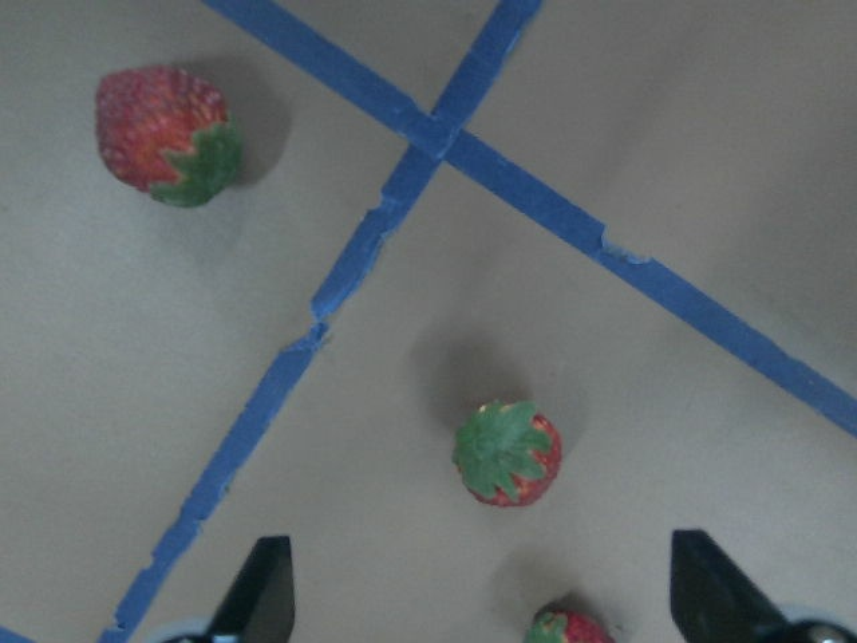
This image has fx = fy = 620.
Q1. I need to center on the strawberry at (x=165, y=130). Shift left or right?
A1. Left.

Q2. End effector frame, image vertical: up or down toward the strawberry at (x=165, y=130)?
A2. Up.

